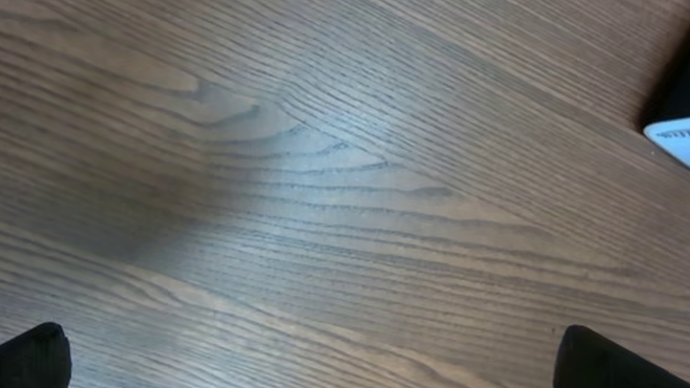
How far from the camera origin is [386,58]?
30.7 cm

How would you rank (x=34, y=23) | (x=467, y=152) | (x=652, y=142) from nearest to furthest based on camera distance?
(x=34, y=23) < (x=467, y=152) < (x=652, y=142)

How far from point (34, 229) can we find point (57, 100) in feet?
0.257

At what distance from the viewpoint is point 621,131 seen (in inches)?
14.54

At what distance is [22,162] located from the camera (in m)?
0.252

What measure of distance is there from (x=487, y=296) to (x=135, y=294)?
0.250m

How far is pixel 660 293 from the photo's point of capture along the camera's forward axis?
0.406 m

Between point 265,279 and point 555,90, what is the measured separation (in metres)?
0.248

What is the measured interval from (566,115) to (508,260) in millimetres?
116

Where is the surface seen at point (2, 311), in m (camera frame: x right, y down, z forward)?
(-0.207, 0.072, 0.261)

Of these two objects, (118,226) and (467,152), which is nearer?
(118,226)

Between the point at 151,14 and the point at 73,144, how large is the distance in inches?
3.52

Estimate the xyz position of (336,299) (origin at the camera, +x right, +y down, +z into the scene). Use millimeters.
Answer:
(-7, 73, 322)

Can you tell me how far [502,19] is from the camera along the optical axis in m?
0.327

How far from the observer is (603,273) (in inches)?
15.18

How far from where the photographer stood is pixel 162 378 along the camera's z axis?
0.971 ft

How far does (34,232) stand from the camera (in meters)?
0.260

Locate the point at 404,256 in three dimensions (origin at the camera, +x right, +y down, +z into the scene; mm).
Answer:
(41, 44, 332)

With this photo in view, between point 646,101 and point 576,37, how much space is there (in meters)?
0.081

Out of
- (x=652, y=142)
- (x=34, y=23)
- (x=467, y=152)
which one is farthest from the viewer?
(x=652, y=142)

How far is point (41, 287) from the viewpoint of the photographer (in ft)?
0.872

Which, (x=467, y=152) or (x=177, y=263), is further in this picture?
(x=467, y=152)

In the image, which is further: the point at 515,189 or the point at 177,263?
the point at 515,189
